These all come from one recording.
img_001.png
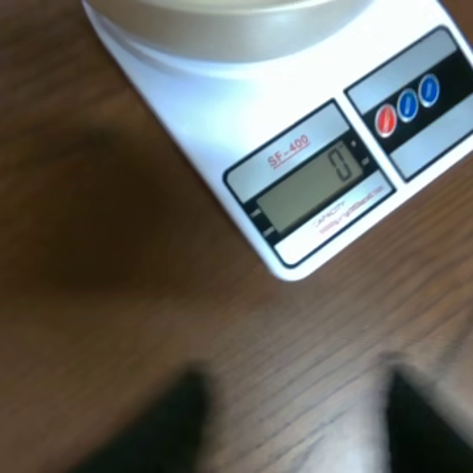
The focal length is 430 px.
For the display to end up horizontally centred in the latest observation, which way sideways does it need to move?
Left
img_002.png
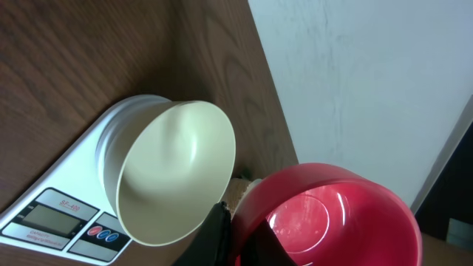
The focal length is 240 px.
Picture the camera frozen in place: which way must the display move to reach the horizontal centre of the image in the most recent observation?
Right
